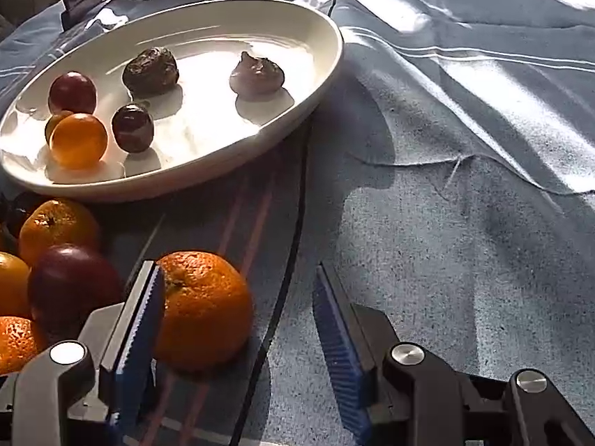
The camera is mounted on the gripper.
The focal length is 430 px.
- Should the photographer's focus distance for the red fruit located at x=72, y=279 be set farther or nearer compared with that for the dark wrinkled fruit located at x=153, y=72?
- nearer
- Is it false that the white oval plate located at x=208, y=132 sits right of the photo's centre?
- yes
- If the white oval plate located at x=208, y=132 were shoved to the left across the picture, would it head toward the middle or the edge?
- the edge
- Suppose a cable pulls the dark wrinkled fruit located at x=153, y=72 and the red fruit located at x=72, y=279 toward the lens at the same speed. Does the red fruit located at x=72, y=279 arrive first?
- yes
